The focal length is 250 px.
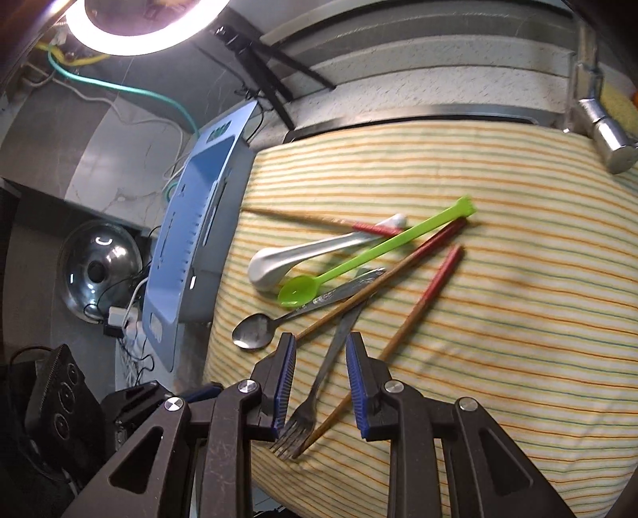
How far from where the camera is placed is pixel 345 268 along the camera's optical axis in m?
0.181

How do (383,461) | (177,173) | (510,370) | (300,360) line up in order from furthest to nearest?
(177,173) → (300,360) → (383,461) → (510,370)

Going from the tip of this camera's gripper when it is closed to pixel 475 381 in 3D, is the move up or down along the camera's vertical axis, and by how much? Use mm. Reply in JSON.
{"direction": "down", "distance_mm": 28}

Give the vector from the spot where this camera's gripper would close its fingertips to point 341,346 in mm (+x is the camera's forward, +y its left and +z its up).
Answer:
(52, -15, -16)

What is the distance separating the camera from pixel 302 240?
8.86 inches

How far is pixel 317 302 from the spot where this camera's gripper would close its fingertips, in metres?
0.072

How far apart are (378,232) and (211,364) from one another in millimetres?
234

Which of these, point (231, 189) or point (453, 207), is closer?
point (453, 207)

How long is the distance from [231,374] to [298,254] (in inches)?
5.96

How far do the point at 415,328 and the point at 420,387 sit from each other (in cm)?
4.0

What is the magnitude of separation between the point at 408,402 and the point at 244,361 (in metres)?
0.201

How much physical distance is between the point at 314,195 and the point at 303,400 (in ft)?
0.612

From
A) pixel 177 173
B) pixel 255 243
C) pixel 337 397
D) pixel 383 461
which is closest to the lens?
pixel 383 461

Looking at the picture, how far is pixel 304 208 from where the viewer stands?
0.763 feet

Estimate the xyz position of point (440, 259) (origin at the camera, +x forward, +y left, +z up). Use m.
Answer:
(0.152, -0.081, 0.012)

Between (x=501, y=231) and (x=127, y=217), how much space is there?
0.686 m

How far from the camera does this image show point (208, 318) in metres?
0.291

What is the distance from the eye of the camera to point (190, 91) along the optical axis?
361 mm

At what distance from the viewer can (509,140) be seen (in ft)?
0.422

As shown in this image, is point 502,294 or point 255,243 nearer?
point 502,294

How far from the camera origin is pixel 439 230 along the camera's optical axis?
0.512ft

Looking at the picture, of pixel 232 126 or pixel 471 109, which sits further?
pixel 232 126

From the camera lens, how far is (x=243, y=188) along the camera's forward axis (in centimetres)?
29.6

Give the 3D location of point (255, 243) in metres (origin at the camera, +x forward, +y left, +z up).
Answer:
(0.262, 0.071, 0.036)

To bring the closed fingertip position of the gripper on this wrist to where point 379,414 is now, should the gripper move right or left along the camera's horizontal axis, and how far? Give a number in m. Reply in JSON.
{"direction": "right", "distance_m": 0.018}

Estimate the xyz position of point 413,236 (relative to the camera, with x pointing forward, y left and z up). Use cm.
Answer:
(15.5, -6.2, 2.7)

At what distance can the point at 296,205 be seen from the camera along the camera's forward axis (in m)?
0.239
